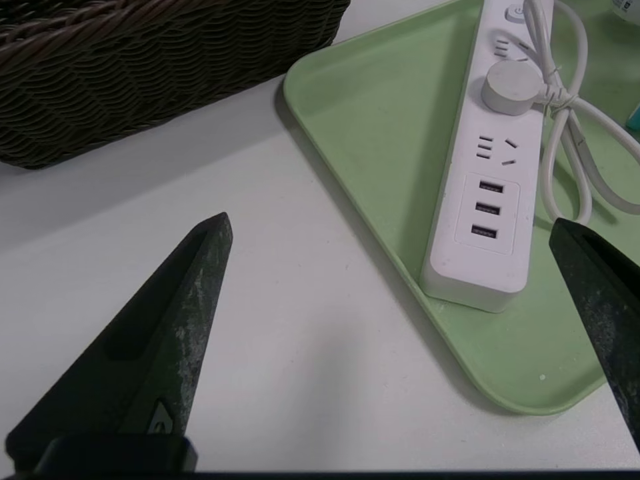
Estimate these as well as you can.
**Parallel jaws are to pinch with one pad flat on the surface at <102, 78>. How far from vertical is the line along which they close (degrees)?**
66°

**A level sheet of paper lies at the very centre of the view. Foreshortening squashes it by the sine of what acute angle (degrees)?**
63°

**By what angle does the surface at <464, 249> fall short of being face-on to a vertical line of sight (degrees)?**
1°

